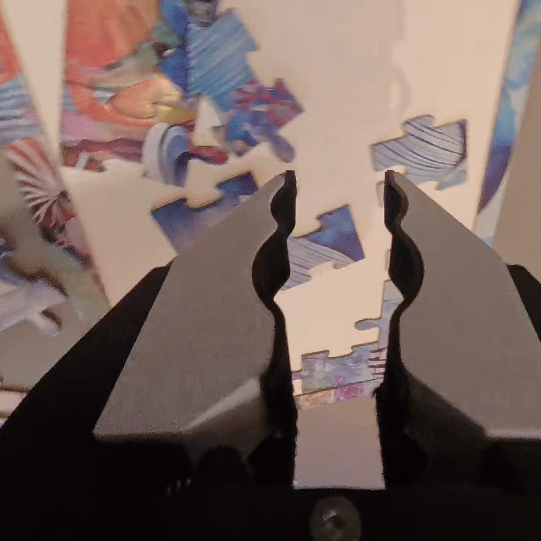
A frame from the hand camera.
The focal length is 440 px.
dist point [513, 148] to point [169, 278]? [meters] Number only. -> 0.185
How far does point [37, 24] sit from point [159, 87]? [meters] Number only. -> 0.041
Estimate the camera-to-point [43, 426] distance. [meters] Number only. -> 0.072
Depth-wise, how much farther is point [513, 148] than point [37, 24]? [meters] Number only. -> 0.046
